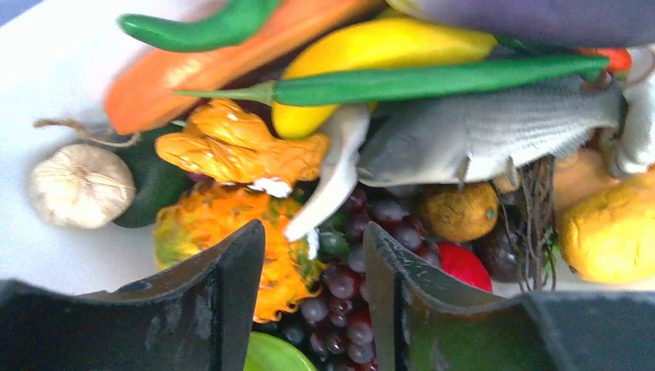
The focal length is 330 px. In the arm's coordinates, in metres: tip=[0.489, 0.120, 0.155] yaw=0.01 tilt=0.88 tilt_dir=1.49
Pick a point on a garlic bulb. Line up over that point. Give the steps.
Garlic bulb: at (80, 186)
Spot straight below the gripper: (307, 217)
Gap right in the image ≈ -0.126 m
Gap up in the image ≈ 0.015 m
Image right, in the arm's axes = (cos(yaw), sin(yaw)) = (cos(0.01), sin(0.01)) = (1.000, 0.010)
Image up, in the arm's axes = (-sin(yaw), cos(yaw)) = (-0.010, 1.000)
Move = gap right * image right + gap up * image up = -0.126 * (1.000, 0.010) + 0.015 * (-0.010, 1.000) = (-0.126, 0.014) m
New position = tip + move = (0.489, 0.120) + (-0.126, 0.014) = (0.363, 0.134) m
Distance to move = sqrt((-0.126)^2 + 0.014^2) = 0.127 m
Lined up before moving (within 0.02 m)? 0.127 >= 0.02, so no
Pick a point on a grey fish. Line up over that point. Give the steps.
Grey fish: at (494, 131)
Spot straight below the gripper: (307, 217)
Gap right in the image ≈ 0.106 m
Gap up in the image ≈ 0.050 m
Image right, in the arm's axes = (cos(yaw), sin(yaw)) = (cos(0.01), sin(0.01)) = (1.000, 0.010)
Image up, in the arm's axes = (-sin(yaw), cos(yaw)) = (-0.010, 1.000)
Move = gap right * image right + gap up * image up = 0.106 * (1.000, 0.010) + 0.050 * (-0.010, 1.000) = (0.105, 0.051) m
New position = tip + move = (0.489, 0.120) + (0.105, 0.051) = (0.594, 0.171) m
Distance to move = sqrt(0.105^2 + 0.051^2) = 0.117 m
Lined up before moving (within 0.02 m)? 0.117 >= 0.02, so no
